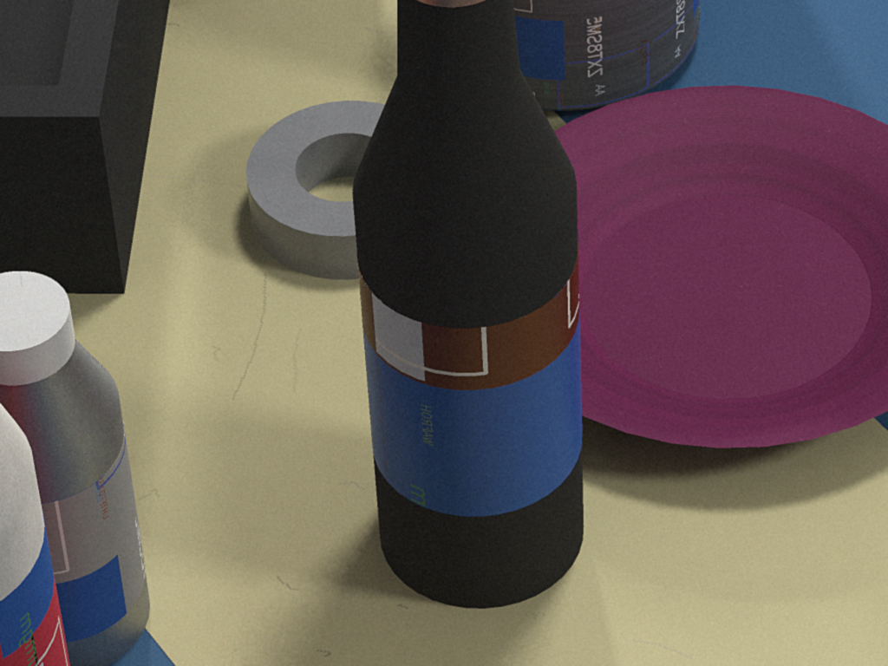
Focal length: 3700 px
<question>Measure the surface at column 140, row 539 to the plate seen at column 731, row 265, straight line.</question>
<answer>Approximately 217 mm.</answer>
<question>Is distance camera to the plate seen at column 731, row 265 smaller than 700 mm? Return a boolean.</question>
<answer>False</answer>
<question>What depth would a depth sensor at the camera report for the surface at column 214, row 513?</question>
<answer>Approximately 1094 mm.</answer>
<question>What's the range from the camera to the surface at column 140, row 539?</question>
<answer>Approximately 1053 mm.</answer>
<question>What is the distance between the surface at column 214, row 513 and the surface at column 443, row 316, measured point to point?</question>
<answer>Approximately 145 mm.</answer>
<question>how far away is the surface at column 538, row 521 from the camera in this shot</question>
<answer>Approximately 1045 mm.</answer>
